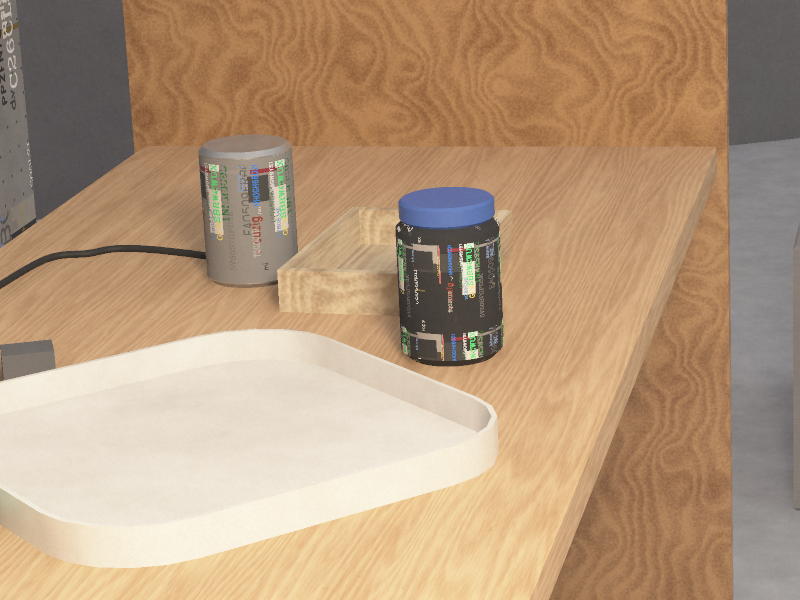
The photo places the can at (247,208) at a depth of 1.90 m.
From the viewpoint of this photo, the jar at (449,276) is 1.67 m away.
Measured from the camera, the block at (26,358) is 1.70 m away.
